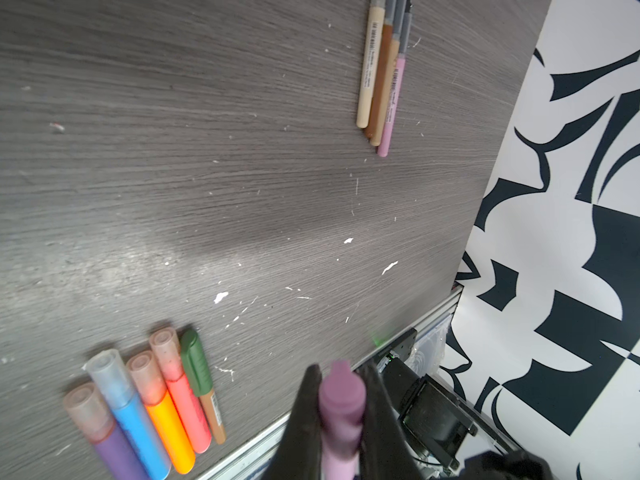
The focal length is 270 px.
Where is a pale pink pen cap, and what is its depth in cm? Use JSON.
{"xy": [85, 404], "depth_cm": 15.6}
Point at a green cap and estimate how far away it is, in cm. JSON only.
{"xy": [194, 359], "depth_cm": 19.3}
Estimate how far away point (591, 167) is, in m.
0.465
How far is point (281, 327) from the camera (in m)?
0.267
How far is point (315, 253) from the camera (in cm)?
26.1
